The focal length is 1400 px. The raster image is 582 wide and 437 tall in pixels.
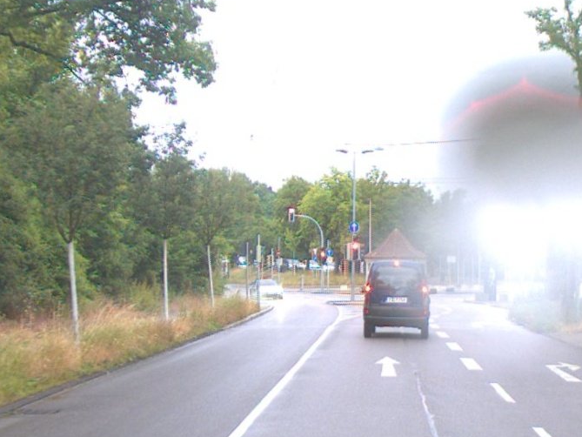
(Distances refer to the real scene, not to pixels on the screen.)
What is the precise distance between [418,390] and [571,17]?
2818 centimetres

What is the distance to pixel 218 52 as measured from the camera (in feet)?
125

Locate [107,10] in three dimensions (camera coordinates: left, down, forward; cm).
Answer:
(461, -501, 3635)

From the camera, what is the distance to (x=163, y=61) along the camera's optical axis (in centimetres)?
3885

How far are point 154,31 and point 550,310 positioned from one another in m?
16.7

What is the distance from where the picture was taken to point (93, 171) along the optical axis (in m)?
24.3

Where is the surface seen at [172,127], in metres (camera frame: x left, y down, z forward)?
(2.84, -2.10, 34.65)

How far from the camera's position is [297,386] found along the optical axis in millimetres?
20447

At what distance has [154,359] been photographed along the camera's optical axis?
1123 inches

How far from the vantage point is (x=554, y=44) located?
42597 mm

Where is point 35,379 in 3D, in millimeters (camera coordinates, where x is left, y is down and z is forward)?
(3619, 2198, 20323)

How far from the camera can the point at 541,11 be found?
142 ft

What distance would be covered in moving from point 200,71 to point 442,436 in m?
25.0

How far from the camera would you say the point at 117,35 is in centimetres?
3826

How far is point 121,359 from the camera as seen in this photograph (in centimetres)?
2551

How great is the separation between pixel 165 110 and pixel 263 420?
2271 cm

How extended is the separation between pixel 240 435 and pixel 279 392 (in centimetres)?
528
